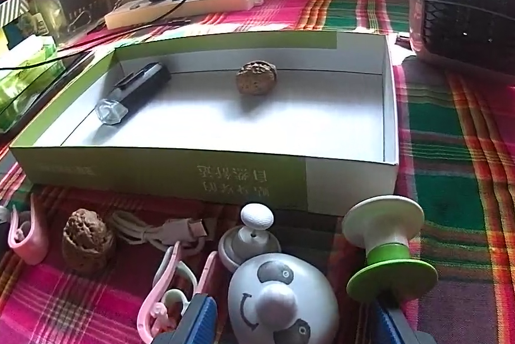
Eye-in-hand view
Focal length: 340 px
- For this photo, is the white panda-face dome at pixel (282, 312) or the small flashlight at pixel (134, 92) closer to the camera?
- It looks like the white panda-face dome is nearer.
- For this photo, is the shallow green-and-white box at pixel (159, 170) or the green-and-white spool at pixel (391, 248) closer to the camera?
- It looks like the green-and-white spool is nearer.
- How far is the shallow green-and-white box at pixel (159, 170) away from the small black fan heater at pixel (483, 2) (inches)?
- Around 9.8 in, point to point.
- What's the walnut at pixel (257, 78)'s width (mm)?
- Something like 28 mm.
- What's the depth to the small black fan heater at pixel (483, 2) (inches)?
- Its depth is about 7.4 in.
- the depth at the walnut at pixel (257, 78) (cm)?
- Roughly 21.6 cm.
